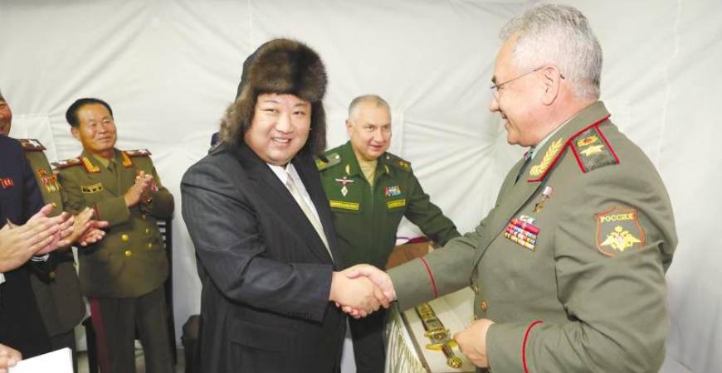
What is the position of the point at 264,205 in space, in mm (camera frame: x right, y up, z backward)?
(-360, -69, -1560)

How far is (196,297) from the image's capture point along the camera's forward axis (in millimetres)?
3656

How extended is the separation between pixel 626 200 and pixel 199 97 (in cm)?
310

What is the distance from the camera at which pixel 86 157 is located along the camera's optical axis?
277cm

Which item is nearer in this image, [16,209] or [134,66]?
[16,209]

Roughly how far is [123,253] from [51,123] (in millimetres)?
1275

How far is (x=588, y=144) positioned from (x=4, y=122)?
3068 millimetres

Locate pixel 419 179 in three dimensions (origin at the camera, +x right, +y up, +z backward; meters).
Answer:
(0.52, 0.06, -3.73)

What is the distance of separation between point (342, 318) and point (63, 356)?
41.6 inches

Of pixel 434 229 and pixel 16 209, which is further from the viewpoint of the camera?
pixel 434 229

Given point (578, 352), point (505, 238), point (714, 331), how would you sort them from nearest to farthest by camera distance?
point (578, 352)
point (505, 238)
point (714, 331)

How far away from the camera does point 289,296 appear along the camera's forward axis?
4.99ft

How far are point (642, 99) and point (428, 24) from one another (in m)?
1.78

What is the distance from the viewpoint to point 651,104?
2143mm

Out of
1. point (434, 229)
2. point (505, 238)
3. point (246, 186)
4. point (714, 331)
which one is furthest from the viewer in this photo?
point (434, 229)

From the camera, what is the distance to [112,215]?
261 cm

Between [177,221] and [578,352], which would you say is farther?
[177,221]

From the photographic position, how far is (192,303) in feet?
12.0

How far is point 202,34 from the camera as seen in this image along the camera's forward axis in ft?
10.6

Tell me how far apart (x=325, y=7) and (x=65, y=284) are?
8.47ft

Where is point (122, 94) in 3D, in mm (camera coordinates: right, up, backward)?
(-1838, 706, -3229)

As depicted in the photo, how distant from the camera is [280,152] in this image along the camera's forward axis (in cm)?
167

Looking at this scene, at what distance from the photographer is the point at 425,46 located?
3.46 metres
